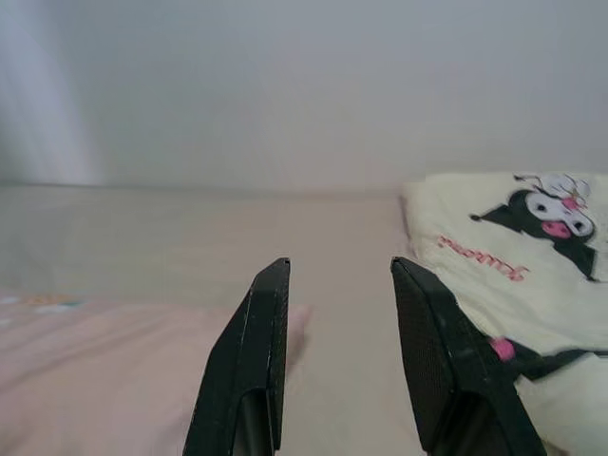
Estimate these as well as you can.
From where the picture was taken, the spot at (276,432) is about 0.07 meters away.
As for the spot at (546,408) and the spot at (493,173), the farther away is the spot at (493,173).
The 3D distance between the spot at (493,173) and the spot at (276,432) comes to 0.86 meters.
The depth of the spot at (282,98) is 0.84 meters.
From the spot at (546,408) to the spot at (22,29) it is 1.15 meters.
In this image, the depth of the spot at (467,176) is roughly 0.82 meters.
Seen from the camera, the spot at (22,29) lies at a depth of 0.83 meters.
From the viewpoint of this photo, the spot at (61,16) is 0.81 meters away.
